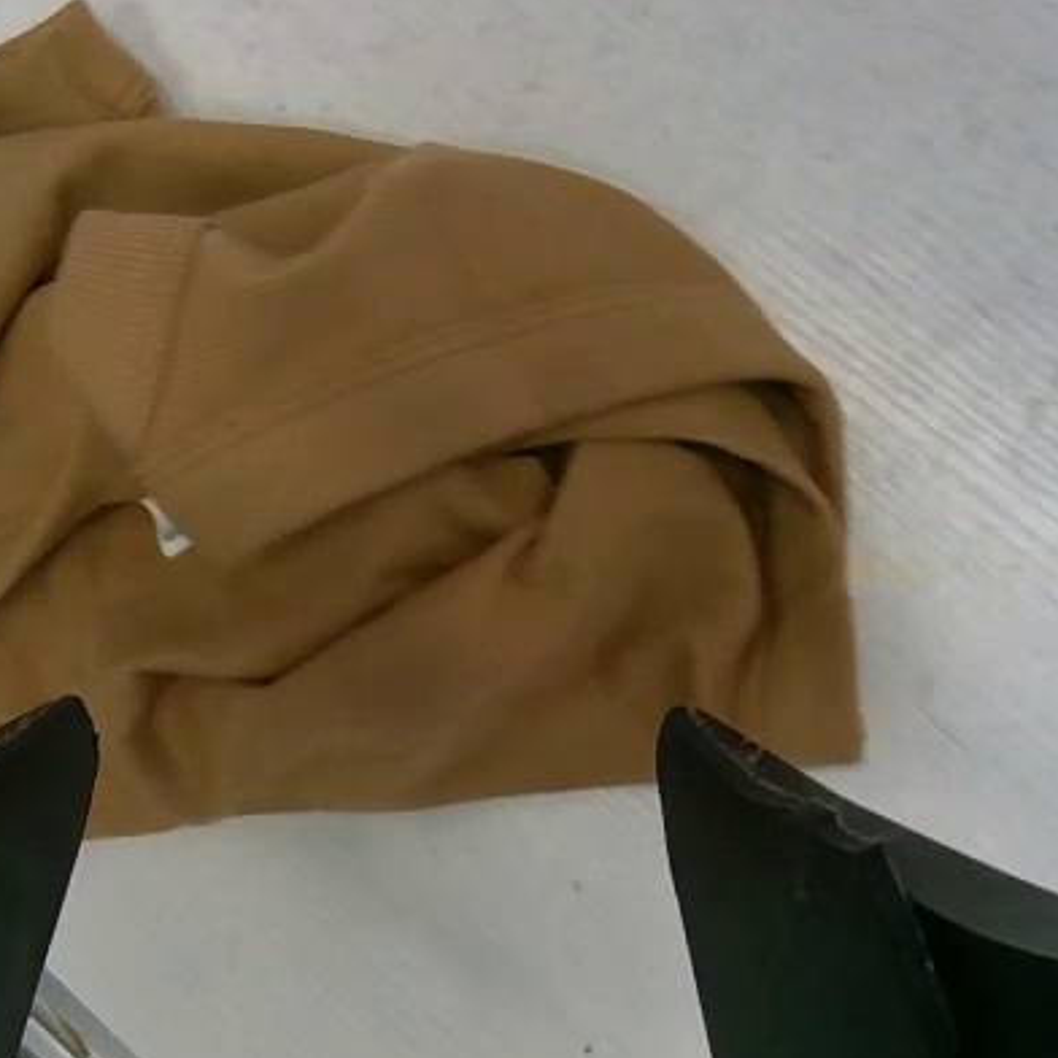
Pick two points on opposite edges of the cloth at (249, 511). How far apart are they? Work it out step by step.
True size ≈ 15.3 cm
Edges: (224, 126), (270, 810)
Apparent size = √((270 - 224)² + (810 - 126)²) = 686 px
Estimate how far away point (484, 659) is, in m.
0.217
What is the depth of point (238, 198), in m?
0.235
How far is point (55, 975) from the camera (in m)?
0.312
